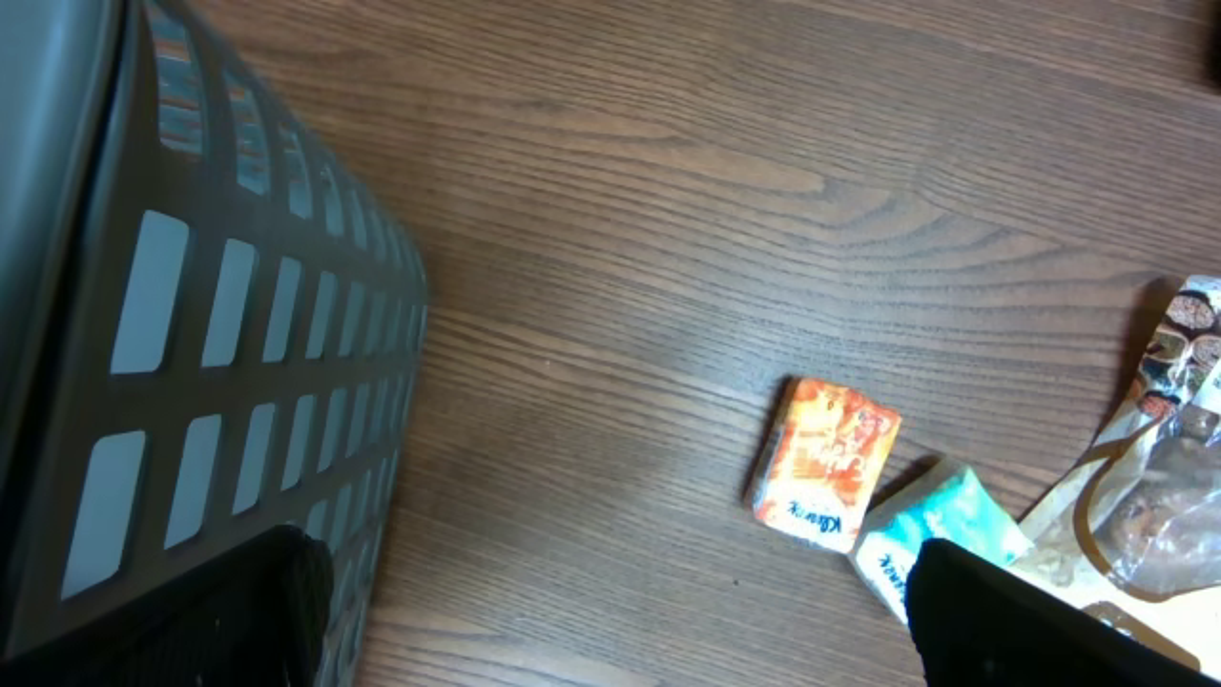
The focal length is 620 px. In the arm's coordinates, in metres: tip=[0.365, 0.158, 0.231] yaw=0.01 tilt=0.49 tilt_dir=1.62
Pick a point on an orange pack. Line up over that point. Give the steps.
Orange pack: pixel (836, 430)
Spot straight below the gripper: (619, 423)
Error right in the picture: about 0.107 m
Error up in the picture: about 0.001 m
Picture right, in the arm's axes = (cos(yaw), sin(yaw)) = (cos(0.01), sin(0.01)) = (1.000, 0.010)
Picture up, in the arm's axes = (-sin(yaw), cos(yaw)) = (-0.010, 1.000)
Move = error right * picture right + error up * picture up = 0.107 * (1.000, 0.010) + 0.001 * (-0.010, 1.000) = (0.107, 0.002) m
Target = tip + move = (0.365, 0.158) + (0.107, 0.002) = (0.472, 0.160) m
Length of the move = sqrt(0.107^2 + 0.002^2) = 0.107 m
Lined up before the move (within 0.02 m)? 0.107 >= 0.02, so no
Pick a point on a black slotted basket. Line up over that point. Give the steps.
Black slotted basket: pixel (214, 321)
Spot straight below the gripper: (619, 423)
Error right in the picture: about -0.079 m
Error up in the picture: about 0.039 m
Picture right, in the arm's axes = (cos(yaw), sin(yaw)) = (cos(0.01), sin(0.01)) = (1.000, 0.010)
Picture up, in the arm's axes = (-sin(yaw), cos(yaw)) = (-0.010, 1.000)
Move = error right * picture right + error up * picture up = -0.079 * (1.000, 0.010) + 0.039 * (-0.010, 1.000) = (-0.079, 0.038) m
Target = tip + move = (0.365, 0.158) + (-0.079, 0.038) = (0.286, 0.196) m
Length of the move = sqrt((-0.079)^2 + 0.038^2) = 0.088 m
Lined up before the move (within 0.02 m)? 0.088 >= 0.02, so no
